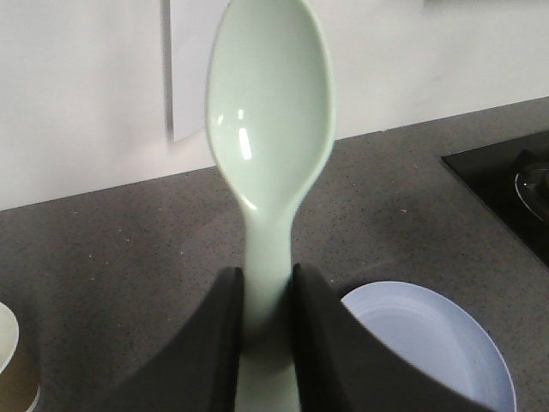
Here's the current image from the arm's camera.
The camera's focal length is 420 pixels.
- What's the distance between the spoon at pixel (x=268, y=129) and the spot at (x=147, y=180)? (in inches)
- 22.6 in
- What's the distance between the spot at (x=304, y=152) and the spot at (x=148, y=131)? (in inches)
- 20.4 in
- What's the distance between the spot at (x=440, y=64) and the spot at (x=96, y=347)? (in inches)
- 27.6 in
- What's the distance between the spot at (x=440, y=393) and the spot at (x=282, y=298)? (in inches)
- 2.1 in
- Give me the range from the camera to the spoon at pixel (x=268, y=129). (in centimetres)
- 13.2 cm
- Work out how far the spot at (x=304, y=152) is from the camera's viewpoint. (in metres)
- 0.130 m
